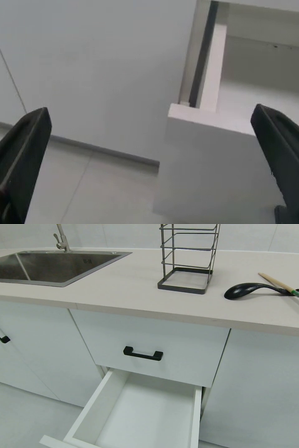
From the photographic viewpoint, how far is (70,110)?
0.648 metres

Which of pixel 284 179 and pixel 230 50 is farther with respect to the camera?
pixel 230 50

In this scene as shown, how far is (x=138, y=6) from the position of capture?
16.93 inches

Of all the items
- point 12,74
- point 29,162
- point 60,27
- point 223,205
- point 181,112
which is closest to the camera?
point 29,162

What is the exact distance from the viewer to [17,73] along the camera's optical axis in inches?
23.56

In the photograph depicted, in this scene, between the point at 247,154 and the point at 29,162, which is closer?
the point at 29,162

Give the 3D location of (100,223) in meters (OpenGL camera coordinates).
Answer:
(-0.128, -0.292, -0.694)

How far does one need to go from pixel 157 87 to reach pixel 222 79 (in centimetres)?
12.9

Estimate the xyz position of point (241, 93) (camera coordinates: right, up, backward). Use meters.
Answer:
(0.169, 0.033, -0.523)

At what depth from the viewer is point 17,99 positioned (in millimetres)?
668

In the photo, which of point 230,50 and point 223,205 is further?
point 230,50

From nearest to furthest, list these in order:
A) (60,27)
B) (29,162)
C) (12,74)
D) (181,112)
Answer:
(29,162) → (181,112) → (60,27) → (12,74)

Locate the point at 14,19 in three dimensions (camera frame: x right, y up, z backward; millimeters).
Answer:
(-247, 169, -496)

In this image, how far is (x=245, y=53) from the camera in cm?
60.4

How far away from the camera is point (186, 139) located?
260 mm

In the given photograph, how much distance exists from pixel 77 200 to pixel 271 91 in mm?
549

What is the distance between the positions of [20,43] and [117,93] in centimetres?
21.4

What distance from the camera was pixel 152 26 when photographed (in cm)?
44.9

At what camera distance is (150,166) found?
0.819 metres

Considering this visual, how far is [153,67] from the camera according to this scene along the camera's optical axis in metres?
0.508

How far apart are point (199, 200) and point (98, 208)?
45.5 centimetres

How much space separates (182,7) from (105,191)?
21.06 inches

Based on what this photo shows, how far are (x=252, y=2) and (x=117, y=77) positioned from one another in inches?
10.48
